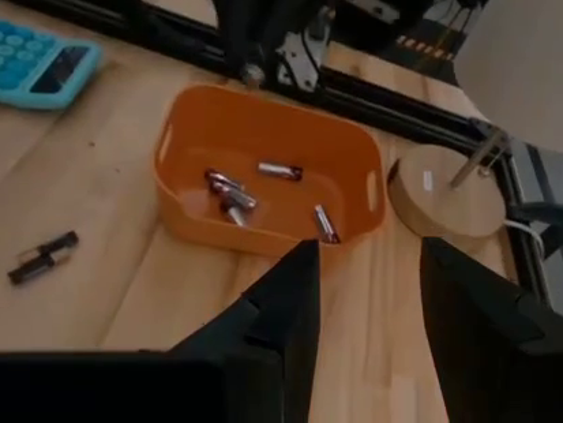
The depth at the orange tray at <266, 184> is 0.471 m.
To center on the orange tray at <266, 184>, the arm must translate left.
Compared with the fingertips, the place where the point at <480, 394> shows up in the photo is lower.
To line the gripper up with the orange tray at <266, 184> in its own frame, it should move 0.066 m to the left and 0.115 m down.
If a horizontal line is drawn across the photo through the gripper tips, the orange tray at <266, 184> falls above it.
